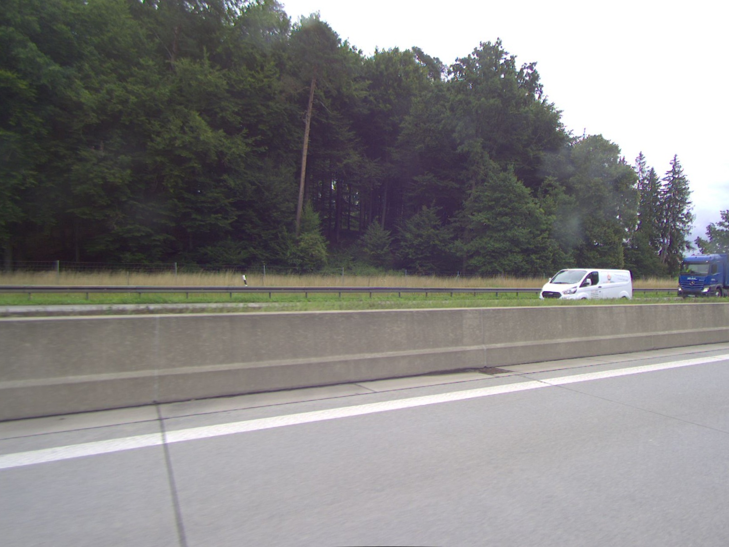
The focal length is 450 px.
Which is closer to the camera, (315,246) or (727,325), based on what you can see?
(727,325)

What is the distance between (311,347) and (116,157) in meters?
37.9

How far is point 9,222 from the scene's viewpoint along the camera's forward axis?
39.5m

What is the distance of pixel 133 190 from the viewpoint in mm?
44786

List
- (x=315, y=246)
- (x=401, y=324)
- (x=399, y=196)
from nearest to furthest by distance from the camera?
(x=401, y=324)
(x=315, y=246)
(x=399, y=196)

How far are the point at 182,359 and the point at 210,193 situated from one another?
3940 centimetres

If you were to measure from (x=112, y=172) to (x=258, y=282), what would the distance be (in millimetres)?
18364

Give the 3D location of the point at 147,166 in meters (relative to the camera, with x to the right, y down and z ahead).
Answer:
(-18.04, -8.56, 38.74)

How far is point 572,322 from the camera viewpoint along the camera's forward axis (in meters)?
8.79

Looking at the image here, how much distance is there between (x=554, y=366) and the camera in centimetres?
732

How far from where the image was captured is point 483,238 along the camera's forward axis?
4912 cm

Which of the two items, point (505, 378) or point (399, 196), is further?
point (399, 196)

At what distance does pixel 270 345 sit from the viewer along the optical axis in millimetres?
6002

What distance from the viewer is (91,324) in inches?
203

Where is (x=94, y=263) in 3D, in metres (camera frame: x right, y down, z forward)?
(-27.02, -0.96, 46.85)

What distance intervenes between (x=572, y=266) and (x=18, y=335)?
56.0 m

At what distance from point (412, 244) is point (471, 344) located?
153 ft

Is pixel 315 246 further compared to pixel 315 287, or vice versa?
pixel 315 246

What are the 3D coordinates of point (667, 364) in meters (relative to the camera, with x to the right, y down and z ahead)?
(5.24, 1.52, 7.44)

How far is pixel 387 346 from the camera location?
6.77 meters

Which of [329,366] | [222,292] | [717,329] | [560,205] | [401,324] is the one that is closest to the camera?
[329,366]

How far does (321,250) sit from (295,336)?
141 feet

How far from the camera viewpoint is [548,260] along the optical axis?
49.7m
